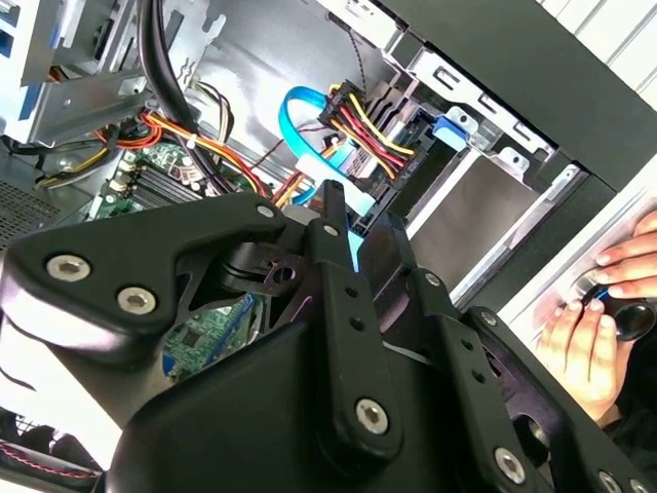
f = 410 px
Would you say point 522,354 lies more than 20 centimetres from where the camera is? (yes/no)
no
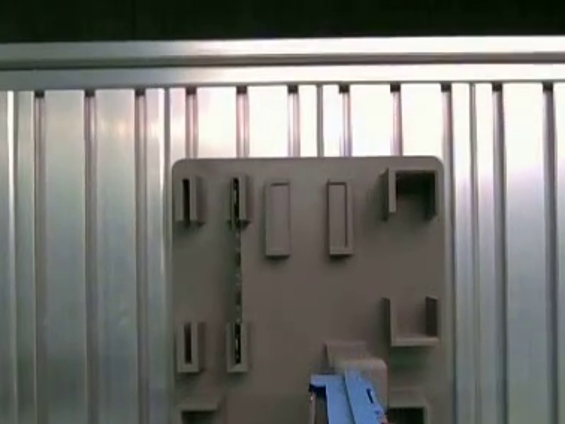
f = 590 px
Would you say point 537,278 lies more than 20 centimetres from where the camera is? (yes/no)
yes
